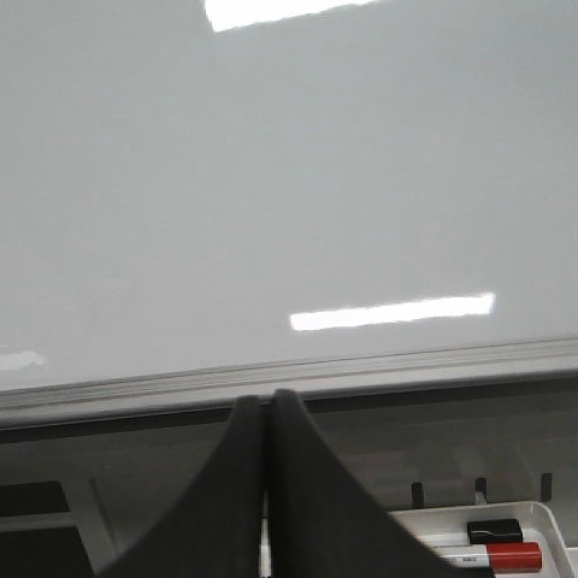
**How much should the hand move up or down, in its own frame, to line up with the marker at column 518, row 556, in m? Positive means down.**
0.213

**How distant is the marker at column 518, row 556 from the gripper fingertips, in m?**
0.314

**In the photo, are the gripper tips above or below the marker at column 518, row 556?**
above

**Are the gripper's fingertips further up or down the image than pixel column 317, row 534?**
up

